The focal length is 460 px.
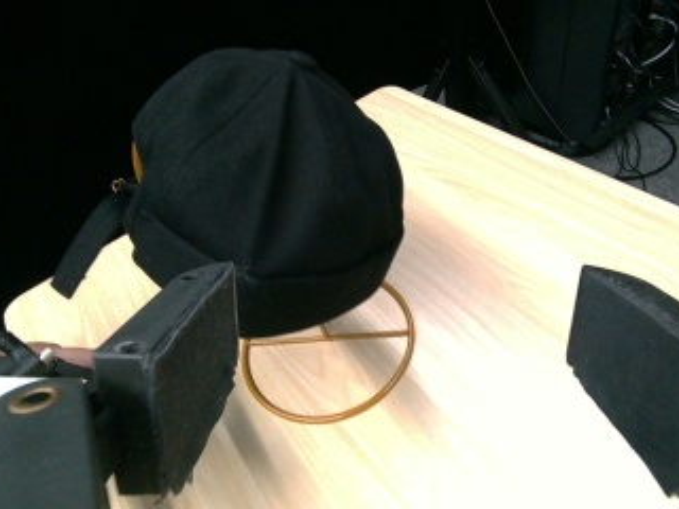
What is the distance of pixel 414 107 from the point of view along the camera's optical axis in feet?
2.161

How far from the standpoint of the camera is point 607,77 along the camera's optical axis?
1.245m

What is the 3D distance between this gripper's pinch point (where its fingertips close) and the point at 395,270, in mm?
350

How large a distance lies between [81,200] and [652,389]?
1.268 meters

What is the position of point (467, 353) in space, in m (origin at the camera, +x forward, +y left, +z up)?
(0.381, -0.107, -0.082)

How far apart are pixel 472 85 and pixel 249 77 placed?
1442mm

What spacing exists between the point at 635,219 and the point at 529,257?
11.3 centimetres

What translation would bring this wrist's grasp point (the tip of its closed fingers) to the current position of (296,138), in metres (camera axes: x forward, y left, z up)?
(0.114, 0.034, 0.063)

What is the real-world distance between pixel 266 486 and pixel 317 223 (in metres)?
0.231

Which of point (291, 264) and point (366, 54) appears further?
point (366, 54)

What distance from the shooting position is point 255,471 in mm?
357

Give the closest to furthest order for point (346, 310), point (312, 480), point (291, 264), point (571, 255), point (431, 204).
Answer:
1. point (291, 264)
2. point (346, 310)
3. point (312, 480)
4. point (571, 255)
5. point (431, 204)

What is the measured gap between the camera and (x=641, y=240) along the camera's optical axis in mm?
417

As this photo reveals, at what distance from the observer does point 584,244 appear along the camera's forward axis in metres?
0.428

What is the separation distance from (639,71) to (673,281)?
1.298 meters

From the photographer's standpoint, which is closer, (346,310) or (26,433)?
(26,433)

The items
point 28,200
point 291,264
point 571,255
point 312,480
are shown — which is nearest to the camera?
point 291,264

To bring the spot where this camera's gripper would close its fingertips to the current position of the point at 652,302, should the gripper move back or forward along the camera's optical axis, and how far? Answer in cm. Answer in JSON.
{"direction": "back", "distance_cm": 3.5}

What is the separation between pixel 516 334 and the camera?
0.383m

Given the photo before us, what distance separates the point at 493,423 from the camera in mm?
338

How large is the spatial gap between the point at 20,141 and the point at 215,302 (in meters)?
1.150

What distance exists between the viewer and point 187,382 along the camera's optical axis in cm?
7.4

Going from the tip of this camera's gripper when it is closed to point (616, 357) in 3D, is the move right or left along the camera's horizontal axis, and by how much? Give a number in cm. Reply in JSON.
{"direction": "right", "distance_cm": 3.7}

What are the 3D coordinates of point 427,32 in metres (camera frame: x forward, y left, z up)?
(1.415, -0.274, 0.688)

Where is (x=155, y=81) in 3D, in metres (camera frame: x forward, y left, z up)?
(1.076, 0.422, 0.399)

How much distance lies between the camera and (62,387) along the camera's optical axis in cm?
6.4

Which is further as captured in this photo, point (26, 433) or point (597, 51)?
point (597, 51)
